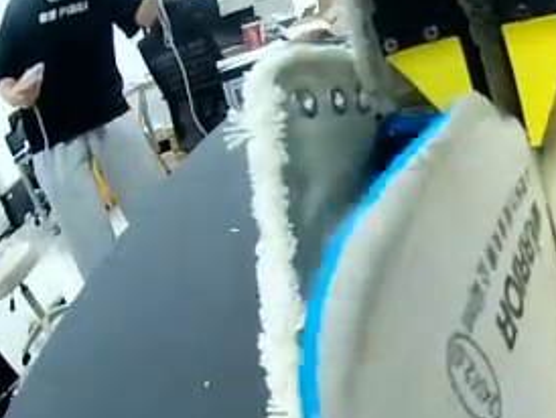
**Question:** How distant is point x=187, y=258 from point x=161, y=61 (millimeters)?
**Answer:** 1996 mm

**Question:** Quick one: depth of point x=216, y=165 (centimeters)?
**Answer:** 42.0 cm

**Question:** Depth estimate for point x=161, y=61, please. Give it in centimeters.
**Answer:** 202.6 cm

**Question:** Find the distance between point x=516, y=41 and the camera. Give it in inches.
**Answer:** 3.6 in

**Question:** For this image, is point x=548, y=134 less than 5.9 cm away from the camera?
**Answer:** no

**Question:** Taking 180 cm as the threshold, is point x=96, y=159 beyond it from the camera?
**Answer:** no

